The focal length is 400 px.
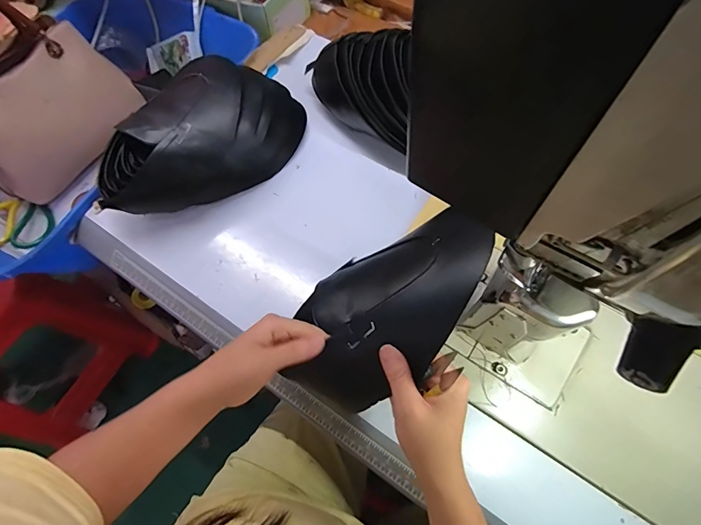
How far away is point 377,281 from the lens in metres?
0.366

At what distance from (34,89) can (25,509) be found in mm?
629

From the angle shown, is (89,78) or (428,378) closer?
(428,378)

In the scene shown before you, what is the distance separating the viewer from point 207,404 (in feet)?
1.114

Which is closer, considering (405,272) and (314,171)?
(405,272)

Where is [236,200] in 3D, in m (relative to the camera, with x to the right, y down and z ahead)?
(-0.165, -0.089, 0.577)

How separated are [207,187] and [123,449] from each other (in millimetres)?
328

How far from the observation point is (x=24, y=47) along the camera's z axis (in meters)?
0.611

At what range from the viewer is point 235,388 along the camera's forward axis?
0.333 m

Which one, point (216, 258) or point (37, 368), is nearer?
point (216, 258)

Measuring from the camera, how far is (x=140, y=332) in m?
1.339

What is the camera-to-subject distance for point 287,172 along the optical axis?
0.595 metres

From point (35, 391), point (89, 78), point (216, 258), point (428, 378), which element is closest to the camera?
point (428, 378)

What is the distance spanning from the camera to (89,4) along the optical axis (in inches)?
32.67

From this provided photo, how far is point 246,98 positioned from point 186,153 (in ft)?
0.373

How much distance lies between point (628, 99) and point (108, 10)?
1.046 m

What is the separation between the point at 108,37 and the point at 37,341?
96.6 centimetres

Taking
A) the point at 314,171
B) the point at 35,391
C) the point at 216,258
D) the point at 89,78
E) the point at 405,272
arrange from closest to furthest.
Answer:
the point at 405,272, the point at 216,258, the point at 314,171, the point at 89,78, the point at 35,391

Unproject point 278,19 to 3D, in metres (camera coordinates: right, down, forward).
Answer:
(-0.149, -0.501, 0.823)

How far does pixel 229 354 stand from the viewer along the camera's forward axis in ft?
1.105

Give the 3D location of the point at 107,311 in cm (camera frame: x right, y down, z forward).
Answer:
(-79.4, 16.0, 130.4)

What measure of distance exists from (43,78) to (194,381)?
601 mm

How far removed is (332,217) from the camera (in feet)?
1.834
